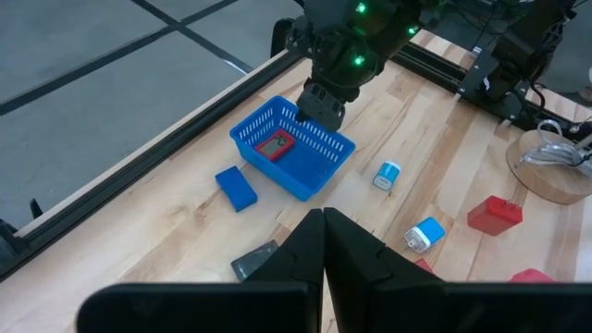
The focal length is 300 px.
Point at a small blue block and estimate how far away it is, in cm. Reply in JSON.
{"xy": [237, 189], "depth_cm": 41.7}
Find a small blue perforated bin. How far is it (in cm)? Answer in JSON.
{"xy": [305, 167], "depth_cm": 46.8}
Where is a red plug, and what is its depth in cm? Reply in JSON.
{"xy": [496, 215], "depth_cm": 41.8}
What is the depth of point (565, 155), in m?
0.487
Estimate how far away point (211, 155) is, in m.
0.459
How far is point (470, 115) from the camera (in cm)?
61.0
